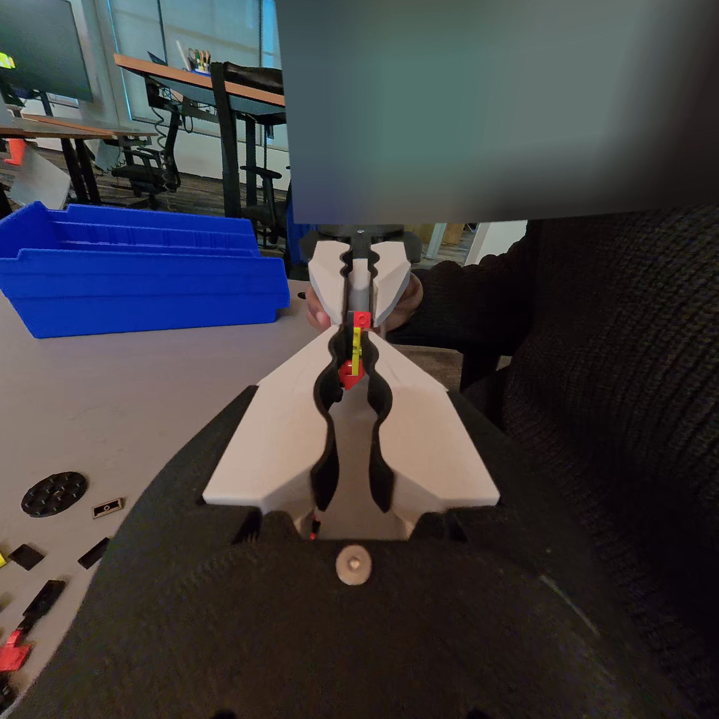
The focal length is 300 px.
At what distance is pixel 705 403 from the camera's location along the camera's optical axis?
0.391 feet

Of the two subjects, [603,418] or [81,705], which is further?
[603,418]

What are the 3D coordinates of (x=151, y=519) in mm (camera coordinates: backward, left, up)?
(-60, 41, -32)

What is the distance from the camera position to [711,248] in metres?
0.12

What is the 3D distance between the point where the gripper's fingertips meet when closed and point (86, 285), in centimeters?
33.9

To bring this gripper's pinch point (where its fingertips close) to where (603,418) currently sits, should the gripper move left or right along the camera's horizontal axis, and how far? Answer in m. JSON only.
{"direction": "right", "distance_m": 0.133}

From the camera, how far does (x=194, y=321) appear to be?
39.8 cm

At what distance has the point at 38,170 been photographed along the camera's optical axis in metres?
2.20

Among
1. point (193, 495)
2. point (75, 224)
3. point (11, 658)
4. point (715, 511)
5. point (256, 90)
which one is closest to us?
point (193, 495)

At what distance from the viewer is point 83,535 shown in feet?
0.62

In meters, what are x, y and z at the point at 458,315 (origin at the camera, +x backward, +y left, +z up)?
(-0.368, -0.120, 0.054)

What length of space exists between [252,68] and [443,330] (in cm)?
157.9

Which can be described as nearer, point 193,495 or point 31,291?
point 193,495

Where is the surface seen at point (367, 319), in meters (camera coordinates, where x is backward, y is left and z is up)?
(-0.150, -0.004, 0.020)

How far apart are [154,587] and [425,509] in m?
0.05

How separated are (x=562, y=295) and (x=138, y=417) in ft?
1.17

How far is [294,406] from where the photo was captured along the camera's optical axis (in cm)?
8.8

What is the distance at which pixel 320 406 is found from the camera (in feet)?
0.29

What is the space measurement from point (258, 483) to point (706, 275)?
0.18 metres

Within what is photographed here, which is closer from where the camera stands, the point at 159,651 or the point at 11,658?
the point at 159,651

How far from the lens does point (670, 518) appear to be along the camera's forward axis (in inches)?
5.20

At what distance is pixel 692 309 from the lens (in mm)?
126

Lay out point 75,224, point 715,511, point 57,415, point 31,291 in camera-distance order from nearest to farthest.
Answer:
point 715,511, point 57,415, point 31,291, point 75,224

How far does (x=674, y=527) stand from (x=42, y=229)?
0.66 metres

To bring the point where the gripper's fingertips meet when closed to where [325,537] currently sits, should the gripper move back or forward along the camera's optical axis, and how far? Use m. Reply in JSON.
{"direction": "forward", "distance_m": 0.063}

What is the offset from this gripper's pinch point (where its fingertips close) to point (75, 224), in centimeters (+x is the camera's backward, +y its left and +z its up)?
(-27.9, 40.6, 17.9)

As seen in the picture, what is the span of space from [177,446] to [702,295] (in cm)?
33.6
